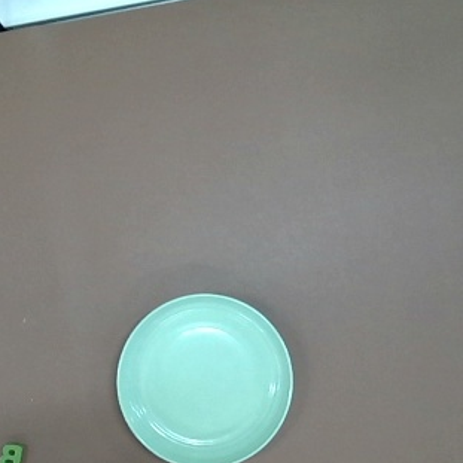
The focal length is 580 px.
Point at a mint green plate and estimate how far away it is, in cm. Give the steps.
Location: (204, 375)
Opposite edges: (118, 381), (292, 381)
Size in pixels = 292 - 118 = 174 px
Physical size ≈ 19.7 cm
Depth = focal length · physical size / size in pixels = 580 · 19.7 / 174 = 65.7 cm
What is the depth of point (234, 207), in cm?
67.2
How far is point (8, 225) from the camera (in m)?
0.672
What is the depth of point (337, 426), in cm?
67.3
